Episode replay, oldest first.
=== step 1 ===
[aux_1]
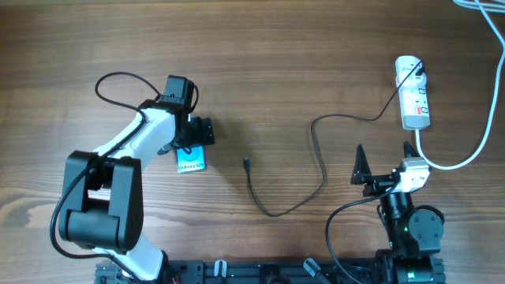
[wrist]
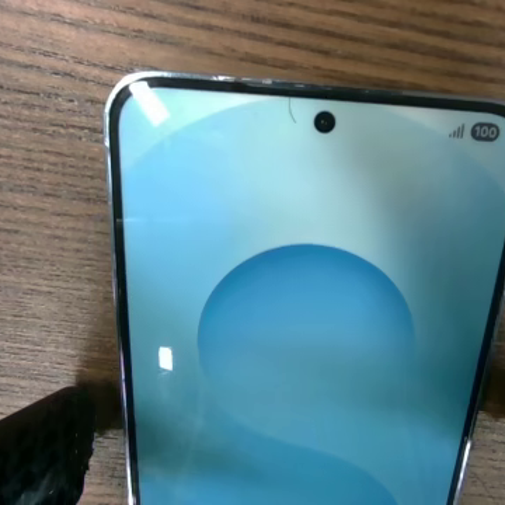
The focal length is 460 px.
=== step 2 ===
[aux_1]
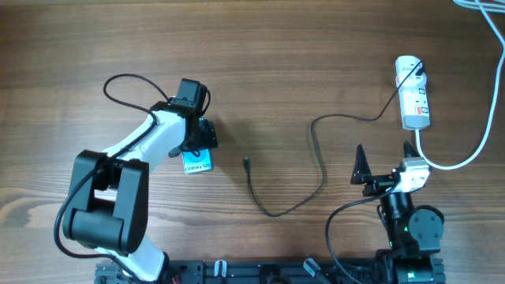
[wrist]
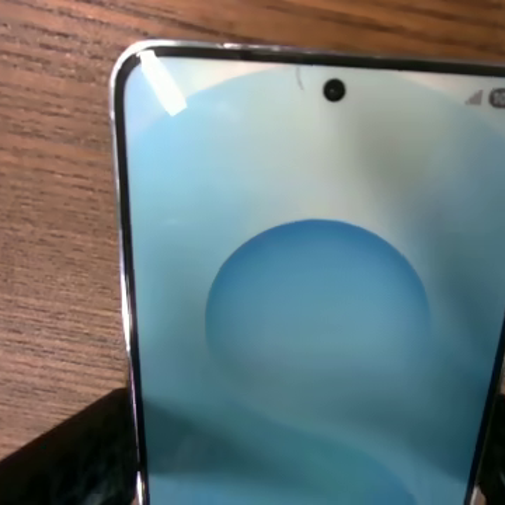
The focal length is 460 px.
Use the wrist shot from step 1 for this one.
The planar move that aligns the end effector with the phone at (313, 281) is 0 in to the right and 1 in up.
